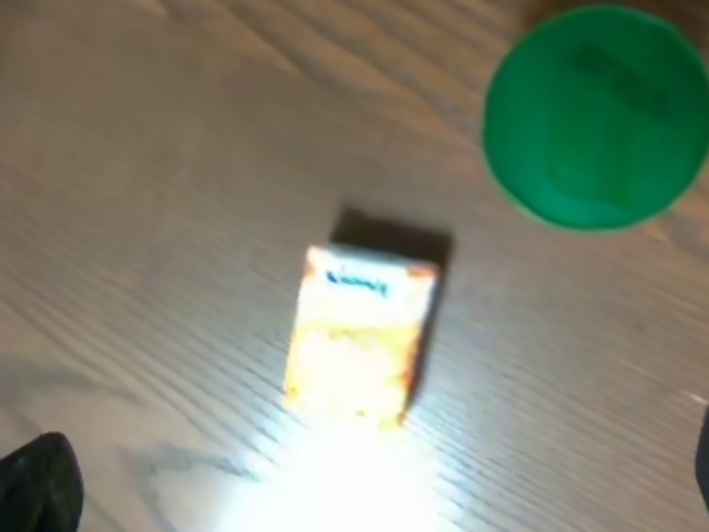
**Getting the orange box at column 365, row 287 to the green cap at column 597, row 133 means moving it which way on screen, right or left?**
right

**From the camera's viewpoint, does the orange box at column 365, row 287 sit closer or farther than the green cap at column 597, row 133?**
farther

**With the orange box at column 365, row 287 as the fixed target, is the green cap at column 597, row 133 moved down or up in the image?**
down

